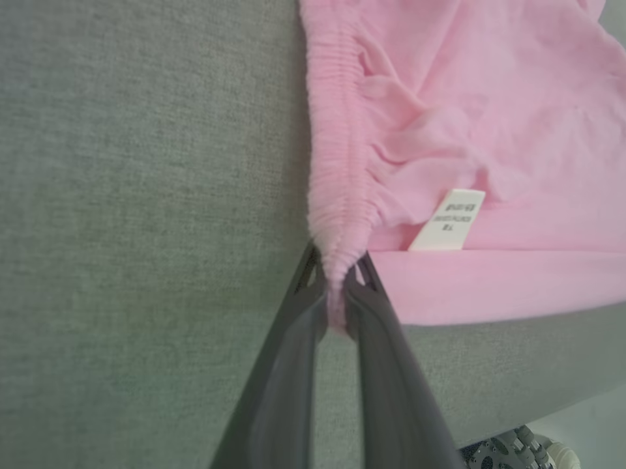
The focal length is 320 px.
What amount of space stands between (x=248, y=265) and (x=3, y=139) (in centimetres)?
8.1

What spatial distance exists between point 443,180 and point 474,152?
26mm

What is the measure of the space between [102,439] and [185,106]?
0.374 feet

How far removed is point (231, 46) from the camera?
0.11m

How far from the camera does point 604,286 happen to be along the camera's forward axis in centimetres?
20.6

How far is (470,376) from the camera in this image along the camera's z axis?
16.5 centimetres

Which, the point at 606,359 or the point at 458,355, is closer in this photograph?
the point at 458,355

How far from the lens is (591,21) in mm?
193

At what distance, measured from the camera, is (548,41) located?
18.8 centimetres

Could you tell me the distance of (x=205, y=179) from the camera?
0.361 ft

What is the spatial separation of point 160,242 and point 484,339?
166 mm

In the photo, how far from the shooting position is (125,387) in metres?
0.11

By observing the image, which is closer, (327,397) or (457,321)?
(327,397)

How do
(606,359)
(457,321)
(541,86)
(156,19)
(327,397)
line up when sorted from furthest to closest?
1. (606,359)
2. (541,86)
3. (457,321)
4. (327,397)
5. (156,19)

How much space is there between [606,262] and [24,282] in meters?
0.31

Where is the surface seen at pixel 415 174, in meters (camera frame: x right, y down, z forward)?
(0.045, -0.027, 0.137)

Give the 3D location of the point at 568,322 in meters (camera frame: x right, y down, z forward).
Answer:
(0.169, 0.058, 0.201)

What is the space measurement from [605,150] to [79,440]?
33.4cm

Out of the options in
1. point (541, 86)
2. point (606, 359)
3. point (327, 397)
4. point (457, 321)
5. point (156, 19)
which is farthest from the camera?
point (606, 359)

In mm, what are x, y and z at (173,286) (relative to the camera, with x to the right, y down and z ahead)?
(-47, 17, 108)

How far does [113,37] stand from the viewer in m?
0.10

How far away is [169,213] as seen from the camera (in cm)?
10.6
